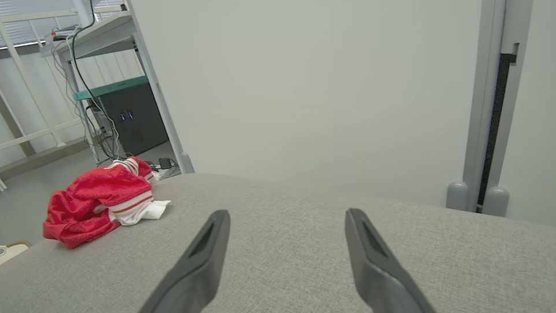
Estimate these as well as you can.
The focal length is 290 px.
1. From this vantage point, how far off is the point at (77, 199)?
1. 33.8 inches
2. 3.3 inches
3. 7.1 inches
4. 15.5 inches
4
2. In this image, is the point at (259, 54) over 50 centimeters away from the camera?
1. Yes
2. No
1
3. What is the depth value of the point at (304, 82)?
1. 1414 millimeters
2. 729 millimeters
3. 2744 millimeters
2
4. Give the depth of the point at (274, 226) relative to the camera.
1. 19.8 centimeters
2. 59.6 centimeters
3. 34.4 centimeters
3
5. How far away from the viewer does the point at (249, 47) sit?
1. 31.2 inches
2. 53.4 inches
1
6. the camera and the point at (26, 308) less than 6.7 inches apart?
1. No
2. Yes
1
